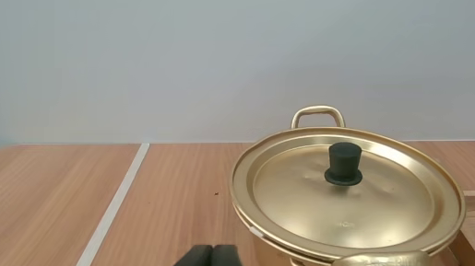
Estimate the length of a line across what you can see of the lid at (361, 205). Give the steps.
True size: about 16.7 cm
Endpoints: (249, 148), (443, 246)
Apparent size = sqrt((443 - 249)^2 + (246 - 148)^2) = 217 px
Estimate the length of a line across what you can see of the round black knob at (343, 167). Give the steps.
True size: about 3.2 cm
Endpoints: (343, 142), (343, 185)
Apparent size = 185 - 142 = 43 px
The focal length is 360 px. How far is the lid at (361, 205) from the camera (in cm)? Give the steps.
Depth = focal length * true size / apparent size = 360 * 16.7 / 217 = 27.7 cm
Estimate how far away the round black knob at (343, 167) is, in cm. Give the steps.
Depth = focal length * true size / apparent size = 360 * 3.2 / 43 = 26.8 cm
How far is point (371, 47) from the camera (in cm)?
41.1
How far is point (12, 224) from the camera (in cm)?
34.5
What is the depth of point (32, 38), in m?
0.409
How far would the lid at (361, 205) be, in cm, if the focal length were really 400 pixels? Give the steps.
Depth = focal length * true size / apparent size = 400 * 16.7 / 217 = 30.8 cm
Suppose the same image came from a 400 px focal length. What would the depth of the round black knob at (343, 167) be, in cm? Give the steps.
Depth = focal length * true size / apparent size = 400 * 3.2 / 43 = 29.8 cm
